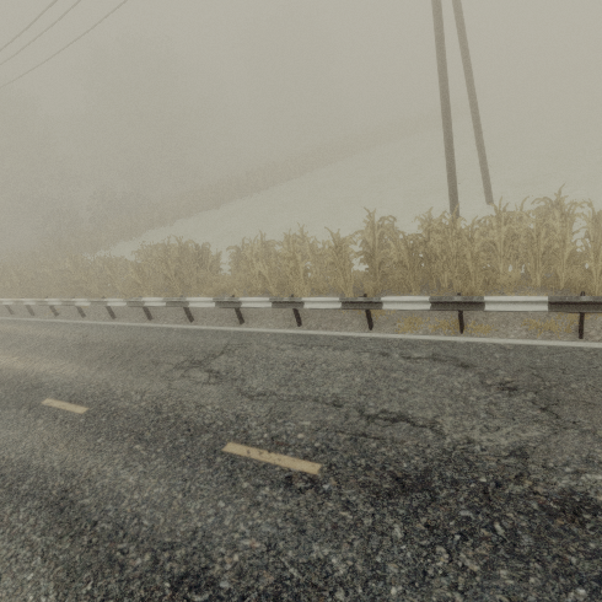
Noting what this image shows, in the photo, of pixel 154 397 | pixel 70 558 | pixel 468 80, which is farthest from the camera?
pixel 468 80

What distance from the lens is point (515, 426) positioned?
202 inches

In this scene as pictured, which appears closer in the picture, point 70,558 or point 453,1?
point 70,558

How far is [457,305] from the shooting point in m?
7.35

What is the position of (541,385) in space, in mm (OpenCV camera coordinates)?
(3641, 1276, 5721)

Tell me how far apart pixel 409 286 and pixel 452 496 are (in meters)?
6.04

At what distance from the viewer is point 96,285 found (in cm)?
1798

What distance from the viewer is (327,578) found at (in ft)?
13.5

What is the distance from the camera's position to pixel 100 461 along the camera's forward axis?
6984 mm

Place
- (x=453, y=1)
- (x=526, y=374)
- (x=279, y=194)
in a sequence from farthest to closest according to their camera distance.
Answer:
(x=279, y=194), (x=453, y=1), (x=526, y=374)

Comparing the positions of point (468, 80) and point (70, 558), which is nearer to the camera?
point (70, 558)

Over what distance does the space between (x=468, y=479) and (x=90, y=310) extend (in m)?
15.8

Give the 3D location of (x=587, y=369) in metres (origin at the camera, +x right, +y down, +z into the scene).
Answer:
(4.41, 1.05, 5.77)

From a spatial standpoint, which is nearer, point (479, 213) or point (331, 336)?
point (331, 336)

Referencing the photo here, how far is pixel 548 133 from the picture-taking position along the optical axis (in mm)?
27154

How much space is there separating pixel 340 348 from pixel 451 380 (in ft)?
8.27

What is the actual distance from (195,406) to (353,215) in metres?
16.6

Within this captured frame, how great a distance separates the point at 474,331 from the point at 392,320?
1947 mm
